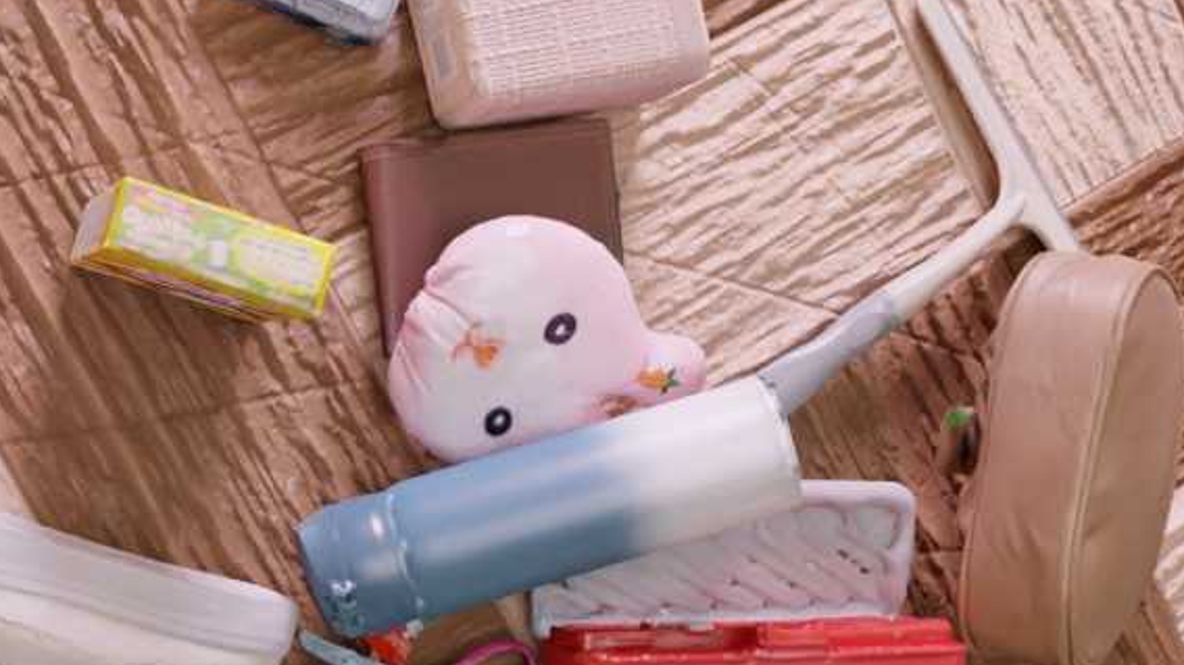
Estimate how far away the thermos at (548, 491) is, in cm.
84.4
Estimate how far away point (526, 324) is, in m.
0.849
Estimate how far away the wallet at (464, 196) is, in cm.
89.5
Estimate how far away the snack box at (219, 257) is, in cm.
79.1
